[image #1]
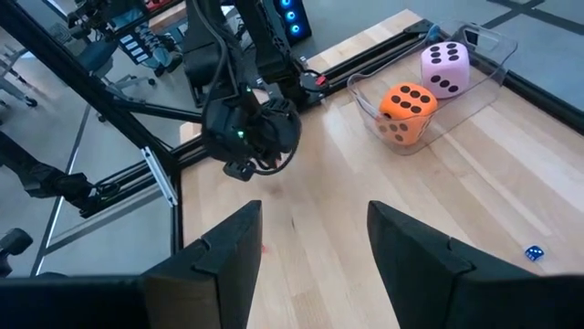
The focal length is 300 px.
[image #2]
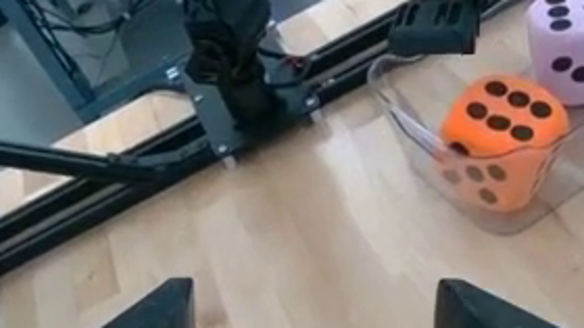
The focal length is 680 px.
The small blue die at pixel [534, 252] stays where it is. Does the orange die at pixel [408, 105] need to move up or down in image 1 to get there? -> down
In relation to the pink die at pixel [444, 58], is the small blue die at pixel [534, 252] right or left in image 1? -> right
